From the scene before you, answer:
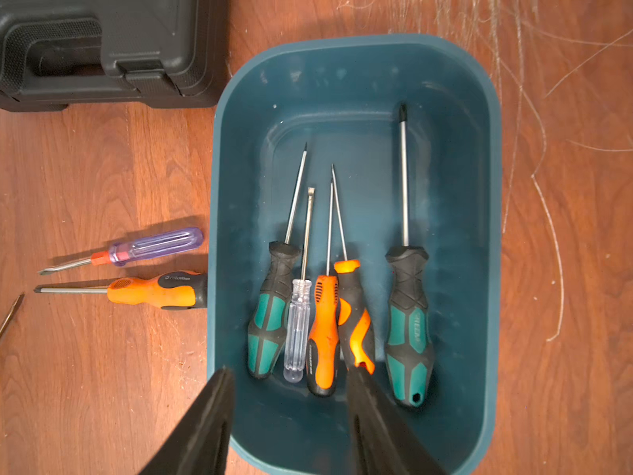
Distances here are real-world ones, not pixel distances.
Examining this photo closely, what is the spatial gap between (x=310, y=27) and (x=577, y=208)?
0.797ft

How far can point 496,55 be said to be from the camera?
213 millimetres

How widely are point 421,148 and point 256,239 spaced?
0.15m

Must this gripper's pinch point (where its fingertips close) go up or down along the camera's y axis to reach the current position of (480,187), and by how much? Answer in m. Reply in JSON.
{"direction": "up", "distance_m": 0.076}

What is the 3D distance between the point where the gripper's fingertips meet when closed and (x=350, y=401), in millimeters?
19

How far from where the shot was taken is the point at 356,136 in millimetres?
217

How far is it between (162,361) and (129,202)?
139mm

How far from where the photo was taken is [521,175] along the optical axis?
0.696 ft

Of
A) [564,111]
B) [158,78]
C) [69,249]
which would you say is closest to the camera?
[158,78]

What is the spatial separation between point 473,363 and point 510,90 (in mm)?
186

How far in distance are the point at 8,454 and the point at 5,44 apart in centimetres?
35.1

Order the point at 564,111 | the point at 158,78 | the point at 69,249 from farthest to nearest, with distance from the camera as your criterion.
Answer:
the point at 69,249, the point at 564,111, the point at 158,78

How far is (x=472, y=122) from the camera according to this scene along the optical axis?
0.16 meters

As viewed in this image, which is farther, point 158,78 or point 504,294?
point 504,294

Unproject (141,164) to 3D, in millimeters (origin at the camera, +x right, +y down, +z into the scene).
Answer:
(-161, -62, 231)

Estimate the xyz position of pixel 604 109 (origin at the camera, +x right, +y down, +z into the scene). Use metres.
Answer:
(0.206, -0.086, 0.208)

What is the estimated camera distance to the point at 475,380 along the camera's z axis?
0.524ft

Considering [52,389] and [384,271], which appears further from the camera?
[52,389]

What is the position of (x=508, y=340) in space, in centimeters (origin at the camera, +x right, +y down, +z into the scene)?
(14.3, 7.3, 21.4)

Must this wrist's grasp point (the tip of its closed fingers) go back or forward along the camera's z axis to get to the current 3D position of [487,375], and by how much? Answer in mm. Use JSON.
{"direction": "forward", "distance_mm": 56}

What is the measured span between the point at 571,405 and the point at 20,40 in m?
0.49

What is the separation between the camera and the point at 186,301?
0.657ft

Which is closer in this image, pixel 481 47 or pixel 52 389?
pixel 481 47

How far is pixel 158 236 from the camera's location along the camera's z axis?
0.714 feet

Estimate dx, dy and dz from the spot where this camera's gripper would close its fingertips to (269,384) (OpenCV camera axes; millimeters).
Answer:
(-32, 61, 118)

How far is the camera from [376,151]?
0.22 meters

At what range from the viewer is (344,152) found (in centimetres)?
21.8
